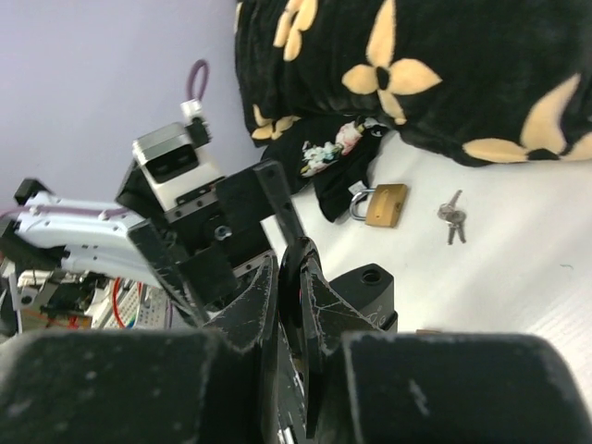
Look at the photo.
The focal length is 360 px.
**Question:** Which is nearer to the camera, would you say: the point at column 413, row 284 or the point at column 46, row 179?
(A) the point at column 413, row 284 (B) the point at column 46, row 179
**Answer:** A

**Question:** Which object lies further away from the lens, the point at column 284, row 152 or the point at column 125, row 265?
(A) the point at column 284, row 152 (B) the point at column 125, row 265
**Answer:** A

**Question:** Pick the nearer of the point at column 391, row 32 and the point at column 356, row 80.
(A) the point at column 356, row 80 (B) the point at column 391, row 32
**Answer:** B

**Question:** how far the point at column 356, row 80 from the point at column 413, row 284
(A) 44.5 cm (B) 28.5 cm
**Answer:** B

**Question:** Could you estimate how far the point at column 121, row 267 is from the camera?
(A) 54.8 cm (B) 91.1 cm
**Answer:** A

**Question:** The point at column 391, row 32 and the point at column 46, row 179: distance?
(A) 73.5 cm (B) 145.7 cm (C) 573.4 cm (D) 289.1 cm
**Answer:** A

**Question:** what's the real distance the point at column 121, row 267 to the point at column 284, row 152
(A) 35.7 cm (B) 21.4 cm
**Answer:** A

